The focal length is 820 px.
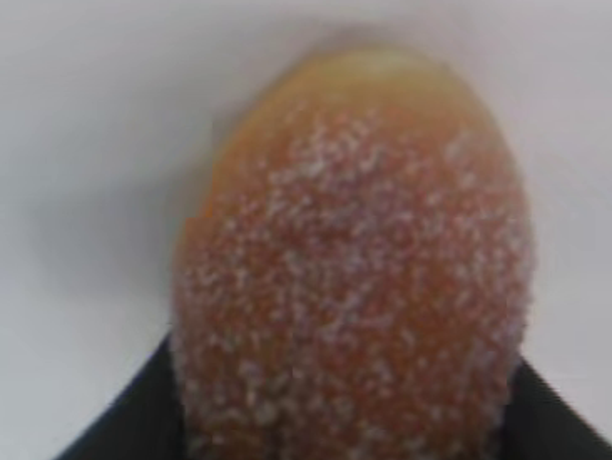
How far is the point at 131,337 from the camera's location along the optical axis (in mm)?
150

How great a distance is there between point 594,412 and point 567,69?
7.3 centimetres

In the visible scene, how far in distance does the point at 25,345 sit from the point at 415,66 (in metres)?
0.086

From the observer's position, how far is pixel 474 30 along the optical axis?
0.390 feet

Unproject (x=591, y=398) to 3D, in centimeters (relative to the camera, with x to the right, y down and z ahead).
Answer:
(5.4, 3.2, 16.0)

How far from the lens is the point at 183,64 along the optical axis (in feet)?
0.397

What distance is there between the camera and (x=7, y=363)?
0.152 m

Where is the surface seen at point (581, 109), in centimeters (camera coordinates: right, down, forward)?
(4.3, -1.9, 12.6)

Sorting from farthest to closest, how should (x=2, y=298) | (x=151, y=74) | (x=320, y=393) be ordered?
(x=2, y=298) > (x=151, y=74) > (x=320, y=393)

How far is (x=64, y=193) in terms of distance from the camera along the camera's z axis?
5.23 inches

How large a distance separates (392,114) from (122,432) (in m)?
0.045

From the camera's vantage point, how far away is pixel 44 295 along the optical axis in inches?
5.68

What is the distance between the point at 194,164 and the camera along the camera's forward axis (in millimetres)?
130

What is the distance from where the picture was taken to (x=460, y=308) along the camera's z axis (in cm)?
8.8

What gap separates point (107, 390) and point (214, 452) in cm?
7.3

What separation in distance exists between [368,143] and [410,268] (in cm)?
1.5

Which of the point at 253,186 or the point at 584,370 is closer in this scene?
the point at 253,186

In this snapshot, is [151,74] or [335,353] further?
[151,74]

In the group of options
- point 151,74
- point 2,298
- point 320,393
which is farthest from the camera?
point 2,298

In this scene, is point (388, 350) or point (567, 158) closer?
point (388, 350)

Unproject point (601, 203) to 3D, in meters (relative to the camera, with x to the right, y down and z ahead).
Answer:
(0.049, -0.004, 0.136)

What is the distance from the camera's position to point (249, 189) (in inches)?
3.61
